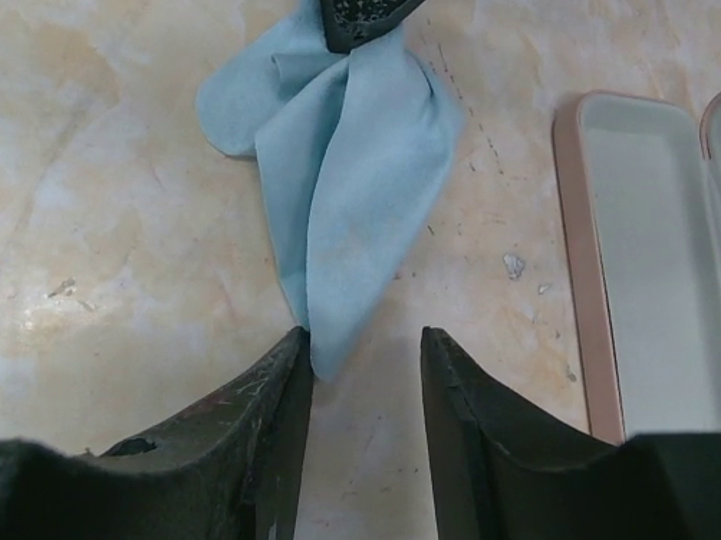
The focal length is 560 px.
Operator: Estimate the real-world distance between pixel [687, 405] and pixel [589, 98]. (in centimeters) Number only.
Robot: 12.6
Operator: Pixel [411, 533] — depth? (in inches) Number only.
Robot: 6.3
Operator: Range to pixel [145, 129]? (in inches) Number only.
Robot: 5.7
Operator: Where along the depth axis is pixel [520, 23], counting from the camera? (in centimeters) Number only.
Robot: 20.8
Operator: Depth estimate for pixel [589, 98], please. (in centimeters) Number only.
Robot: 20.1
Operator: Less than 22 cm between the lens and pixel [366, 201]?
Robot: Yes.
